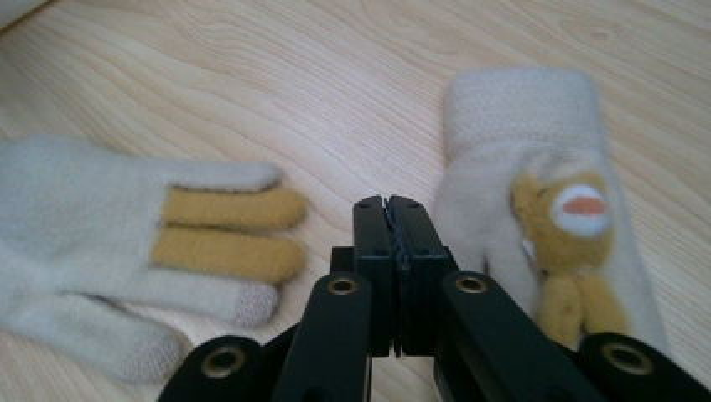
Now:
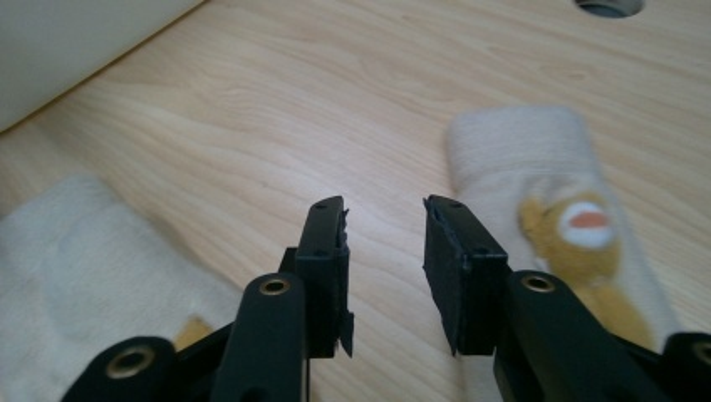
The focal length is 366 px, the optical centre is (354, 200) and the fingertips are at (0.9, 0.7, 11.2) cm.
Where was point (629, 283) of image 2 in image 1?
[616, 273]
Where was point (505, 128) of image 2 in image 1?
[510, 92]
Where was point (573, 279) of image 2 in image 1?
[558, 266]
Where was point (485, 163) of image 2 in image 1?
[483, 131]
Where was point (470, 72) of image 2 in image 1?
[481, 22]
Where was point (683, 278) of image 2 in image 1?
[673, 270]
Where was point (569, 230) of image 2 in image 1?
[561, 214]
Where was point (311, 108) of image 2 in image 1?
[301, 52]
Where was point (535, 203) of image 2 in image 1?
[531, 180]
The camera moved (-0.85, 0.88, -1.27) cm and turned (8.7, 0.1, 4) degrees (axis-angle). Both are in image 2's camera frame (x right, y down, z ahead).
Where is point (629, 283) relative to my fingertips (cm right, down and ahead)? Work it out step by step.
In image 1: (616, 273)
Lens distortion: small
Without the rotation = (616, 273) rotated by (-8.7, -0.1, -4) degrees = (632, 313)
Shift in y = 313 − 283 = 30 px
Pixels from centre = 313 − 200 = 113 px
Depth = (focal length × move down − pixels from centre × move ahead) / shift = (366 × 0.88 − 113 × (-1.27)) / 30 = (322.08 − (-143.51)) / 30 = 465.59 / 30 = 15.5 cm
Right of the camera ≈ 11.8 cm
Down from the camera ≈ 3.6 cm
Offset = (right, down, depth) − fingertips = (11.8, 3.6, 15.5) − (0.9, 0.7, 11.2) = (10.9, 2.9, 4.3) cm
Would the fingertips close on that exact spot? no
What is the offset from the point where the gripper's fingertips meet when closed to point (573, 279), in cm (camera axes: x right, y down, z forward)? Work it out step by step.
In image 1: (558, 266)
Lens distortion: small
Without the rotation = (558, 266) rotated by (-8.7, -0.1, -4) degrees = (571, 310)
Shift in y = 310 − 279 = 31 px
Pixels from centre = 310 − 200 = 110 px
Depth = (focal length × move down − pixels from centre × move ahead) / shift = (366 × 0.88 − 110 × (-1.27)) / 31 = (322.08 − (-139.7)) / 31 = 461.78 / 31 = 14.9 cm
Right of the camera = (x − centre x) × depth / focal length = (573 − 354) × 14.9 / 366 = 8.9 cm
Down from the camera = (y − centre y) × depth / focal length = (279 − 200) × 14.9 / 366 = 3.2 cm
Offset = (right, down, depth) − fingertips = (8.9, 3.2, 14.9) − (0.9, 0.7, 11.2) = (8.0, 2.5, 3.7) cm
Would the fingertips close on that exact spot? no
